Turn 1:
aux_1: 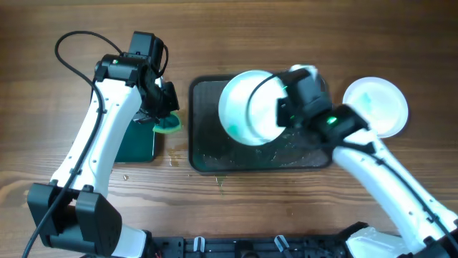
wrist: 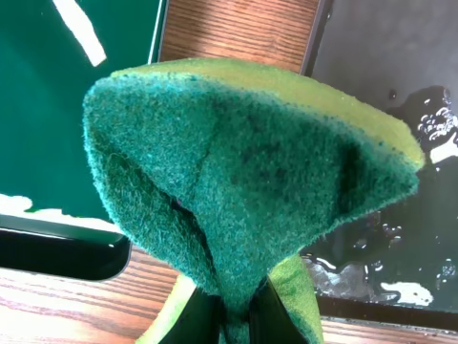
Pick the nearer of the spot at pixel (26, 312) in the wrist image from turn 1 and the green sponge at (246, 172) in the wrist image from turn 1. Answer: the green sponge at (246, 172) in the wrist image from turn 1
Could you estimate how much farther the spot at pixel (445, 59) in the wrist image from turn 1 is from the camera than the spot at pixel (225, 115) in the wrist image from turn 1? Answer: 15.7cm
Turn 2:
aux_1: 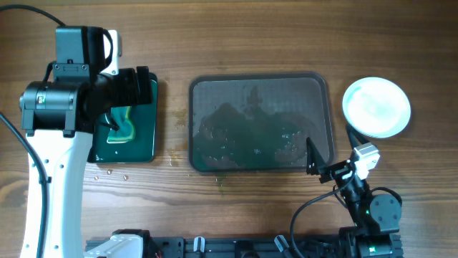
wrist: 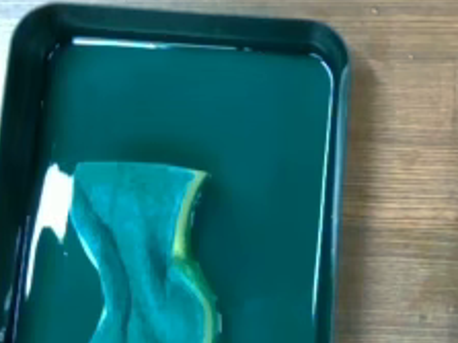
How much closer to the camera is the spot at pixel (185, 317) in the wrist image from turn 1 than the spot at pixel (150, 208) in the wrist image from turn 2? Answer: 31.0cm
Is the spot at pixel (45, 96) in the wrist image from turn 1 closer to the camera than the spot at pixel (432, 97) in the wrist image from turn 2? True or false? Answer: true
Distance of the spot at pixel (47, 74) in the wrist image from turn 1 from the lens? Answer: 21.0cm
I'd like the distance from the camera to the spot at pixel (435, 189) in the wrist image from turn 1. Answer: 25.5cm
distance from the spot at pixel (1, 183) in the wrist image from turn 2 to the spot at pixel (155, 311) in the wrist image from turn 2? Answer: 11.1cm
